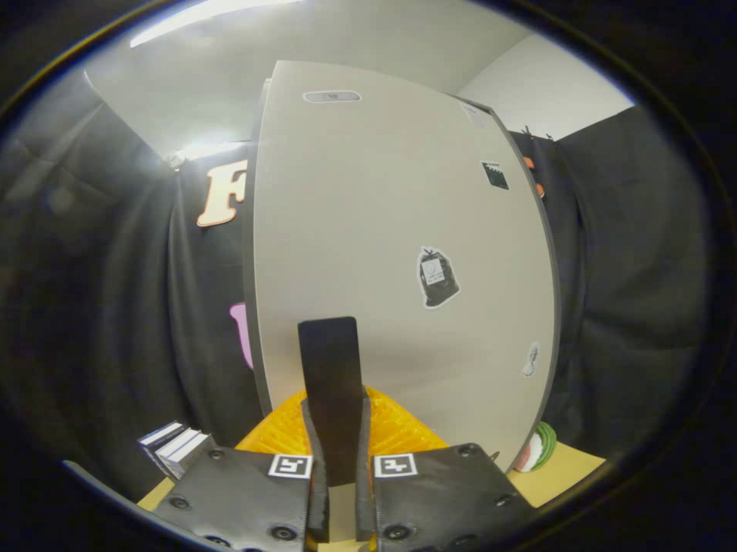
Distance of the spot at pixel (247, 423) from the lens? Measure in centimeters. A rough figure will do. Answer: It's 71 cm away.
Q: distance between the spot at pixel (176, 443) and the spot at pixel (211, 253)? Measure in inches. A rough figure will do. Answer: Around 30 in.
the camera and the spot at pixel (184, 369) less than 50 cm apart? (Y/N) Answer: N
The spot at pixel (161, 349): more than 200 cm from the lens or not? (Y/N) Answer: N
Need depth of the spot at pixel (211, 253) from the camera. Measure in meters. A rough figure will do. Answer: The camera is 0.81 m from the spot at pixel (211, 253).
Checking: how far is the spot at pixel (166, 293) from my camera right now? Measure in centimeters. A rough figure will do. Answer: 74 cm from the camera.
